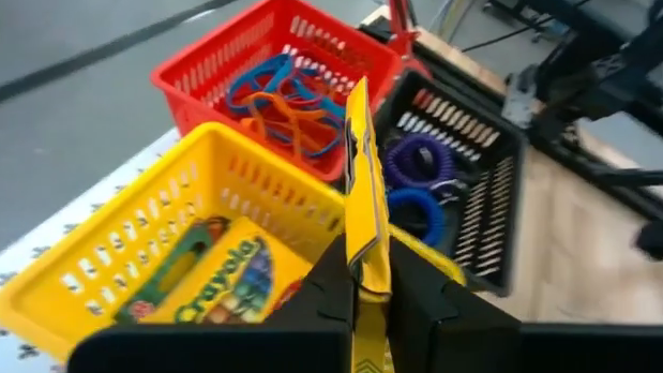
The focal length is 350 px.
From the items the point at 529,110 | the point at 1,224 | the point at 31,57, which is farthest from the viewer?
the point at 31,57

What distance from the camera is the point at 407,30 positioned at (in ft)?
1.759

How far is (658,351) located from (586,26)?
3.272 feet

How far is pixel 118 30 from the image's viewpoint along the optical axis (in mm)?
1645

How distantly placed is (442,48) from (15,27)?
176.8 cm

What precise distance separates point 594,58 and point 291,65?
0.859m

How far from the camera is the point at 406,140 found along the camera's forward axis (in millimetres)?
261

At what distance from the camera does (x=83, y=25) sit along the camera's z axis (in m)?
1.594

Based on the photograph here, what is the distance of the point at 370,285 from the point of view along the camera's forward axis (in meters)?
0.079

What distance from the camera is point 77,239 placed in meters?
0.125

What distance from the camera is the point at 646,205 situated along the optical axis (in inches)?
23.72

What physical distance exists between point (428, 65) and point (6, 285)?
66.1cm

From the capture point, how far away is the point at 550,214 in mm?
532

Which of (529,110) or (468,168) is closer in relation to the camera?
(468,168)

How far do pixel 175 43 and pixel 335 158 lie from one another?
1803 millimetres

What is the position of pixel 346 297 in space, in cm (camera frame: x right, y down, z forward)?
(0.3, 2.1, 6.7)

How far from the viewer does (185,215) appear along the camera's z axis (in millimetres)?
185

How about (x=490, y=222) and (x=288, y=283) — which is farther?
(x=490, y=222)

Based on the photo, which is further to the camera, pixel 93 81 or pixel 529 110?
pixel 93 81

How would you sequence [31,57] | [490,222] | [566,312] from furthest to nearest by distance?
[31,57]
[566,312]
[490,222]

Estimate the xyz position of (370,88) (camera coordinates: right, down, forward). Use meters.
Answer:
(0.032, -0.081, 0.287)

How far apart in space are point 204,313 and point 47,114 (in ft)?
5.055

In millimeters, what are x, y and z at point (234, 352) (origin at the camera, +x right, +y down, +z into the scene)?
(-10, 17, 35)
